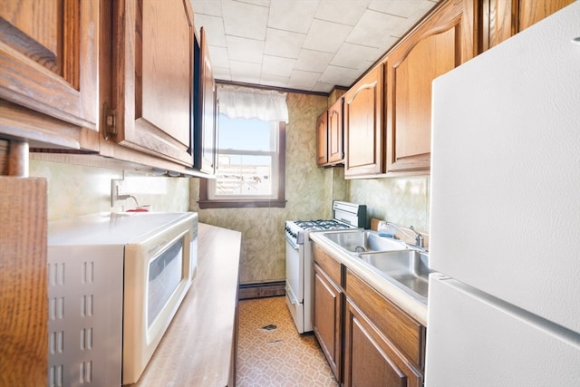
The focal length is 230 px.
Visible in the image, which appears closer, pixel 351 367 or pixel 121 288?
pixel 121 288

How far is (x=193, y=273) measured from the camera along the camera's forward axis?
3.57ft

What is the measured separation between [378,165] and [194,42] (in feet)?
4.11

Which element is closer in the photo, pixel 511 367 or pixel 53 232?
pixel 511 367

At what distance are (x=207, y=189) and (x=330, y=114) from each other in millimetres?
1617

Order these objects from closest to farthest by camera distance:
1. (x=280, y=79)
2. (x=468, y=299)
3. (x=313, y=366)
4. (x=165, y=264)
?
(x=468, y=299) → (x=165, y=264) → (x=313, y=366) → (x=280, y=79)

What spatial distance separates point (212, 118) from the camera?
1.48 metres

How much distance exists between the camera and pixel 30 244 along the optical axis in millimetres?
248

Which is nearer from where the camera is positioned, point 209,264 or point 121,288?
point 121,288

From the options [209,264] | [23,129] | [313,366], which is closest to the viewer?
[23,129]

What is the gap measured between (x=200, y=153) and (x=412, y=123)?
1113 mm

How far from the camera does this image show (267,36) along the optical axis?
70.4 inches

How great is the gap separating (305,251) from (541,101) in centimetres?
175

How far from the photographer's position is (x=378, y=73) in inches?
59.8

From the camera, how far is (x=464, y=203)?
556 millimetres

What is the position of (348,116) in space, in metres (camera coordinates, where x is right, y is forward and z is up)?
(0.51, 2.00, 0.68)

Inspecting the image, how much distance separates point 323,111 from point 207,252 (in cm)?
216

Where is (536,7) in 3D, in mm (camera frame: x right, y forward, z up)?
(697, 646, 526)

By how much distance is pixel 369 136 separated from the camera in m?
1.65

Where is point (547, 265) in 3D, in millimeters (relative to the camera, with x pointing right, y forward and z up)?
(454, 401, -126)

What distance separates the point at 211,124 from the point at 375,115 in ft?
3.57

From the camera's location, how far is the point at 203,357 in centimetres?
64

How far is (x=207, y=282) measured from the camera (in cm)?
114
